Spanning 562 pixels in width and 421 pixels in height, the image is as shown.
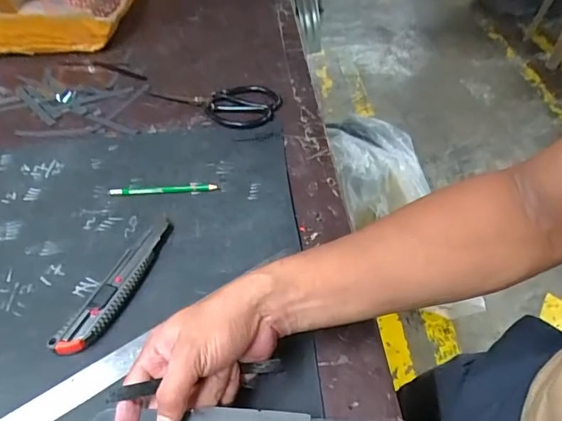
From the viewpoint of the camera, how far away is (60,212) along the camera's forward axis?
565 millimetres

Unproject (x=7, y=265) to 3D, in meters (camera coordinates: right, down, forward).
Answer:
(-0.306, 0.062, 0.501)

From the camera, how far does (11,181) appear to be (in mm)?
612

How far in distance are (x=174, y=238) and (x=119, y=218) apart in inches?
3.22

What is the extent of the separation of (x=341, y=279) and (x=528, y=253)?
0.15m

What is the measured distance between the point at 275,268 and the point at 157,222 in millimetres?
207

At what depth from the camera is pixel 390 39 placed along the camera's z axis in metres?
2.56

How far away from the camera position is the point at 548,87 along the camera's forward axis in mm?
2182

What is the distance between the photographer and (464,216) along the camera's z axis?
0.37 m

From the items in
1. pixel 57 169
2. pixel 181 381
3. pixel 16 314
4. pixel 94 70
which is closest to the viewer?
pixel 181 381

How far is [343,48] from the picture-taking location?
2.55m

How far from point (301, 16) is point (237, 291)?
1477 millimetres

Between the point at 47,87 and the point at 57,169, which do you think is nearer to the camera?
the point at 57,169

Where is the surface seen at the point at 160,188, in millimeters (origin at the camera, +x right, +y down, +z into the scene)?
(-153, -27, 567)

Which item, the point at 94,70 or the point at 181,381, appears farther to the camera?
the point at 94,70

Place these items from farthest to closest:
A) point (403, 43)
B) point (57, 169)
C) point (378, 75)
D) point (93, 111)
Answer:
point (403, 43)
point (378, 75)
point (93, 111)
point (57, 169)

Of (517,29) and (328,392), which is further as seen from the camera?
(517,29)

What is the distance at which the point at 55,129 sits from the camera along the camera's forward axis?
70.6 centimetres

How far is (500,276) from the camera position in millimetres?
368

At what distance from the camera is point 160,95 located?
0.74 m

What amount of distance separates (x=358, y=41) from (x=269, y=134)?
7.036 ft

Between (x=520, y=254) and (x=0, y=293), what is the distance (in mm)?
507

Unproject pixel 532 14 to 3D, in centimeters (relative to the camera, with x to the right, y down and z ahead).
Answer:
(133.5, -104.0, 237.6)
